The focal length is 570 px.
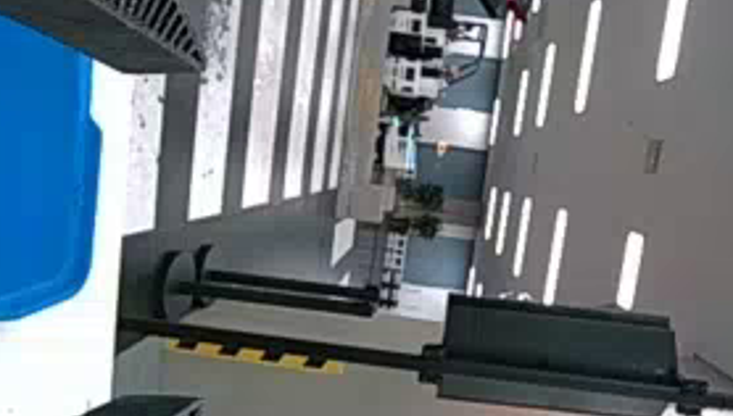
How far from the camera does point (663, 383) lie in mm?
1608

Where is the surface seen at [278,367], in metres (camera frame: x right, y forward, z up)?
(-0.373, 2.461, -0.689)

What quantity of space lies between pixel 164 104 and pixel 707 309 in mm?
2932

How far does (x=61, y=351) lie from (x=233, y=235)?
2817 mm

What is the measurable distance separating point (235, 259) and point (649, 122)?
323.4cm

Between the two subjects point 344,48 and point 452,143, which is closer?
point 344,48

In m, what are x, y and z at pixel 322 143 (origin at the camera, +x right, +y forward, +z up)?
(-0.389, 5.426, 0.597)

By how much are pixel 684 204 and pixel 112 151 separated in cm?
371.8

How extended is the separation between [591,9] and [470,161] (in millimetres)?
4871

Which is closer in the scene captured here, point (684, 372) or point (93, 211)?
point (93, 211)

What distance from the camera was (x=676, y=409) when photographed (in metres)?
1.576

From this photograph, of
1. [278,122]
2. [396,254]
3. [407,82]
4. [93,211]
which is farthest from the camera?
[396,254]

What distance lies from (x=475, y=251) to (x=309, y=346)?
946.9 centimetres

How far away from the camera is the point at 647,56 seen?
14.979 feet

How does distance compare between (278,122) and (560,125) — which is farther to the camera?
(560,125)

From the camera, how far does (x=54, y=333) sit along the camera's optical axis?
50.4 cm

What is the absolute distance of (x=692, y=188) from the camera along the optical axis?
11.255 ft

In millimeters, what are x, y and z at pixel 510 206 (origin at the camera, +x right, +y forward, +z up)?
(2259, 8781, 15)

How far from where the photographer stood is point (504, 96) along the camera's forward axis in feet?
33.882

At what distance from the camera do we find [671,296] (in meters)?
3.444

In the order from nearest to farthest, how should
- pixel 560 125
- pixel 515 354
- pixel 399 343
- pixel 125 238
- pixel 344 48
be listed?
1. pixel 515 354
2. pixel 125 238
3. pixel 399 343
4. pixel 344 48
5. pixel 560 125

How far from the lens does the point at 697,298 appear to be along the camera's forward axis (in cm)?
312.6

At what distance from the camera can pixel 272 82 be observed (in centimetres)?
361.5
